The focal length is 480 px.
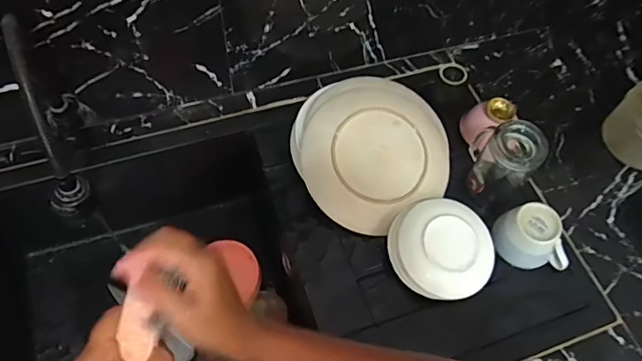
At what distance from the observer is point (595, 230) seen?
726mm

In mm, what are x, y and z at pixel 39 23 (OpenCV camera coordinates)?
(-343, -191, 581)

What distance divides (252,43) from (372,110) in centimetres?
20.9

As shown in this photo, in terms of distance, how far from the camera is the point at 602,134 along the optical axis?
2.671 ft

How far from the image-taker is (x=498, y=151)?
2.093 ft

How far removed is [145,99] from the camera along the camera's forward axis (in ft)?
2.461

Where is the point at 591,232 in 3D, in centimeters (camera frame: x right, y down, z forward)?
(41.0, 7.9, 72.3)

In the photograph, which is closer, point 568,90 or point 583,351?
point 583,351

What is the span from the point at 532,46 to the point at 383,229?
20.93 inches

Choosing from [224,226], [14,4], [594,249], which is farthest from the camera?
[224,226]

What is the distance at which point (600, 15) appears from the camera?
0.989 m

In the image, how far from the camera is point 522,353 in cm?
63.0

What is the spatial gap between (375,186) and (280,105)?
225 millimetres

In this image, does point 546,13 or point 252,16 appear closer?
point 252,16

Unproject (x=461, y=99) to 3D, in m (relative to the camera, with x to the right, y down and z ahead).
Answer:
(0.240, -0.139, 0.818)

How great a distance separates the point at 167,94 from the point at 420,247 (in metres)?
0.452

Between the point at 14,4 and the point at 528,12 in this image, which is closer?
the point at 14,4

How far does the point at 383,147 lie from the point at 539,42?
47.2 cm

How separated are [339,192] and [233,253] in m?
0.238

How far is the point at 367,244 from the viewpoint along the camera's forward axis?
695 millimetres

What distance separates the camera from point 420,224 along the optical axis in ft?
2.174

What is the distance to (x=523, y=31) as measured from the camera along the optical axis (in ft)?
3.135

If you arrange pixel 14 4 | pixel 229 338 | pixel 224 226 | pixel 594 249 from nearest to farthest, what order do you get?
1. pixel 229 338
2. pixel 14 4
3. pixel 594 249
4. pixel 224 226
